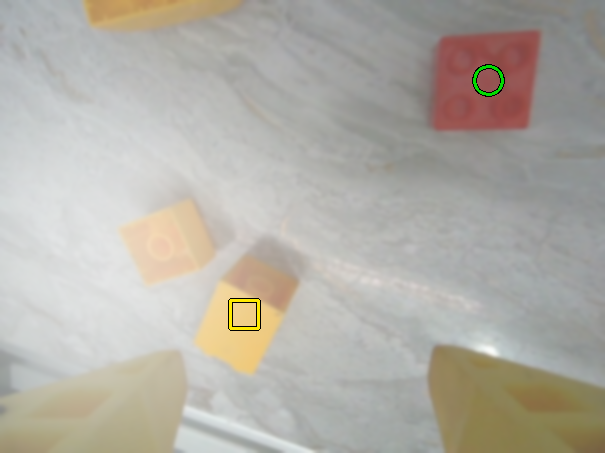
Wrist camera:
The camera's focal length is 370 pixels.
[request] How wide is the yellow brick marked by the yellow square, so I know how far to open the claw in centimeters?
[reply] Around 3.1 cm.
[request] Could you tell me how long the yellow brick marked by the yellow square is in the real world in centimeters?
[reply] Around 4.9 cm.
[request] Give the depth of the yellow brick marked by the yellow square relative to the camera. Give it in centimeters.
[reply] Around 15.9 cm.
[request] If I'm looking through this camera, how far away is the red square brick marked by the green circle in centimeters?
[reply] Around 12.6 cm.
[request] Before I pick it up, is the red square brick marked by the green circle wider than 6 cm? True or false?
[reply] False.
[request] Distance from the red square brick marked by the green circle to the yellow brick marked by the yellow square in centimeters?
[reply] Around 13.0 cm.
